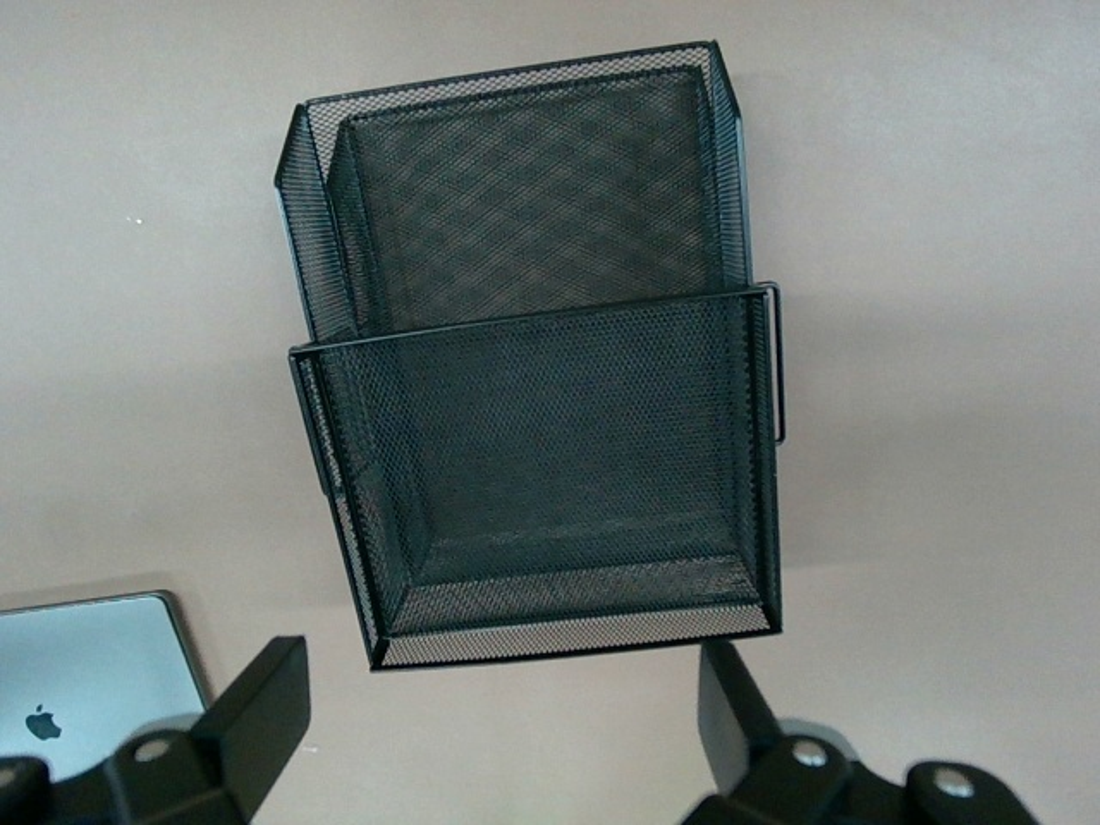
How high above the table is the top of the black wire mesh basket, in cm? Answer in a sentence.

Measured up from the table, the highest point of the black wire mesh basket is at 14.8 cm.

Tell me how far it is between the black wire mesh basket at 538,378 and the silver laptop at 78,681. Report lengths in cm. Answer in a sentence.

The actual distance between the black wire mesh basket at 538,378 and the silver laptop at 78,681 is close to 49.3 cm.

